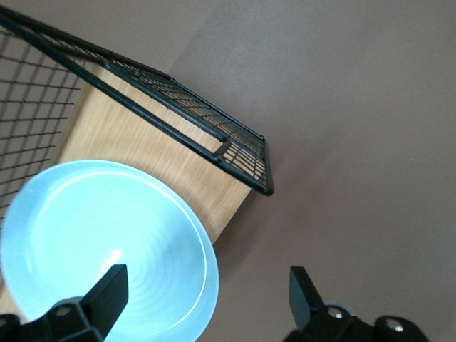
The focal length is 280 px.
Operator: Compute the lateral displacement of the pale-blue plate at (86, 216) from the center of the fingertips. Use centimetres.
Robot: For the pale-blue plate at (86, 216): 10.7 cm to the left.
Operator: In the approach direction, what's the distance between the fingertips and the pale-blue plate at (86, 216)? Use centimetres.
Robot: 6.6 cm from the fingertips.
